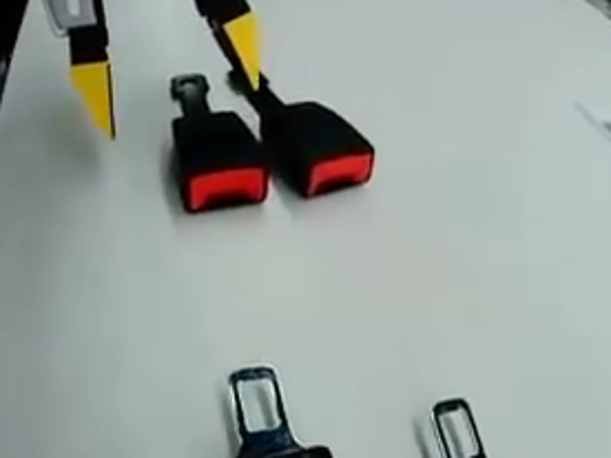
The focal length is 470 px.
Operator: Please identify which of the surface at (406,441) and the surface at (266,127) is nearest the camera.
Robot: surface at (406,441)
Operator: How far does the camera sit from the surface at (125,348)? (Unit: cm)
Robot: 20.9
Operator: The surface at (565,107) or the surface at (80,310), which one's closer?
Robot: surface at (80,310)
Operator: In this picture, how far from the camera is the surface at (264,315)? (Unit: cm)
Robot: 23.6
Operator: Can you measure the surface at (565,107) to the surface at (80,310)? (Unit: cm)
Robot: 56.3
